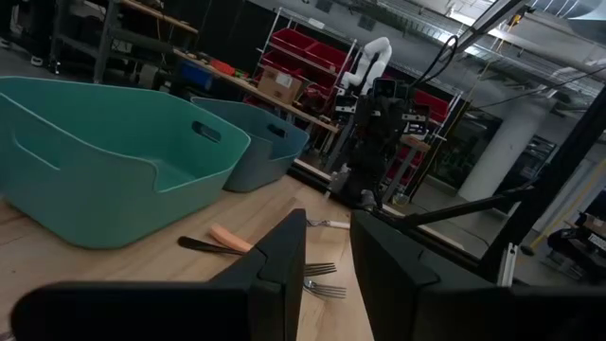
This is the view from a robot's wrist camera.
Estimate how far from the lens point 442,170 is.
Point 442,170 appears at a camera distance of 5.018 m.

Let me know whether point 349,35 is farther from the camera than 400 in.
no

